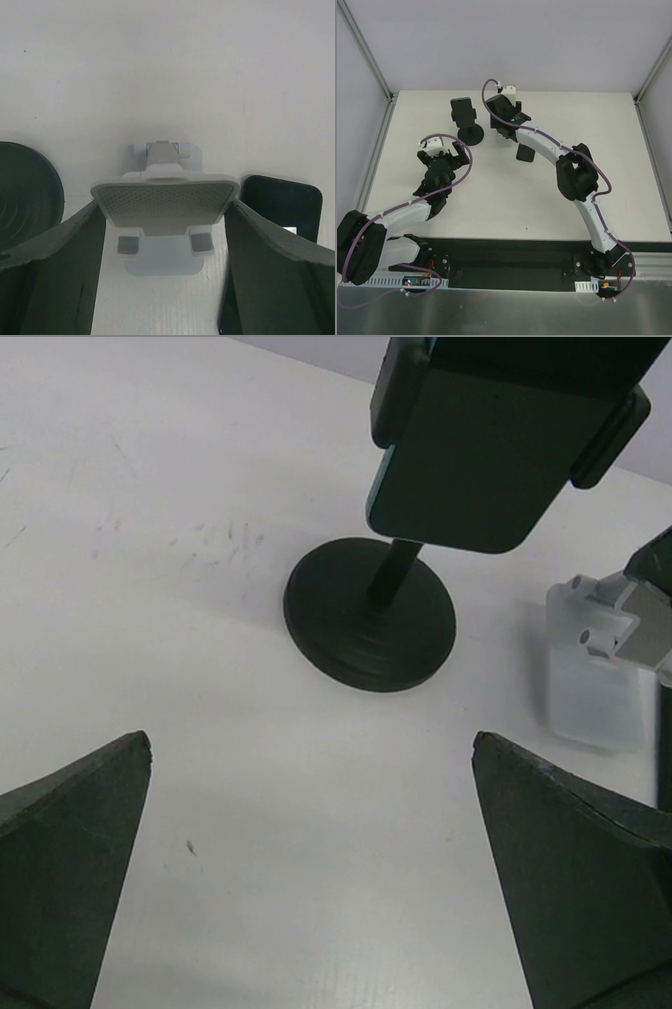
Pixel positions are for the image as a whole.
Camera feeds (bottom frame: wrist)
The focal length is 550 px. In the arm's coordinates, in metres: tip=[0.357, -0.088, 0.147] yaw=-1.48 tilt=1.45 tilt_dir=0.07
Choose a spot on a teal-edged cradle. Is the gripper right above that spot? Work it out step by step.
Teal-edged cradle: pixel (495, 437)
Where the gripper would land: (253, 864)
Gap right in the image ≈ 0.058 m
Gap up in the image ≈ 0.109 m
Image right, in the arm's axes = (cos(yaw), sin(yaw)) = (cos(-1.48), sin(-1.48)) = (0.091, -0.996)
Image up, in the arm's axes = (-sin(yaw), cos(yaw)) = (0.996, 0.091)
Move = gap right · image right + gap up · image up = 0.058 · (0.091, -0.996) + 0.109 · (0.996, 0.091) = (0.114, -0.048) m
New position = tip + move = (0.357, -0.088) + (0.114, -0.048) = (0.471, -0.136) m
Distance to move = √(0.114² + (-0.048)²) = 0.124 m
Lined up (within 0.02 m)? 0.124 ≥ 0.02, so no
